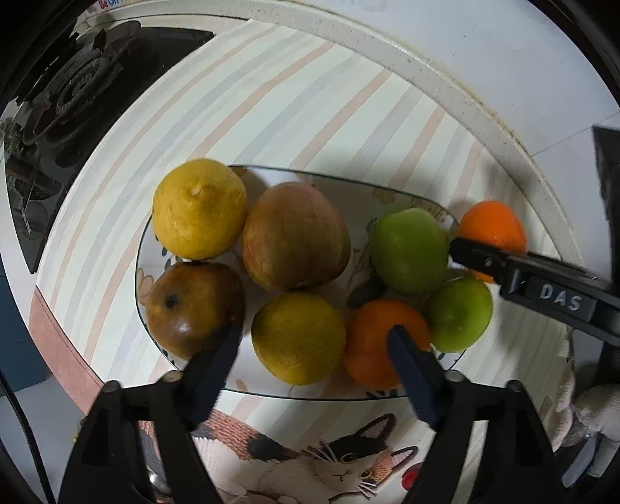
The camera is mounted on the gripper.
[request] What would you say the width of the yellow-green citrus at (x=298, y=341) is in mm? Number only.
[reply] 56
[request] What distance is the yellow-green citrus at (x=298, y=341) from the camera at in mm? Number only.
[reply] 118
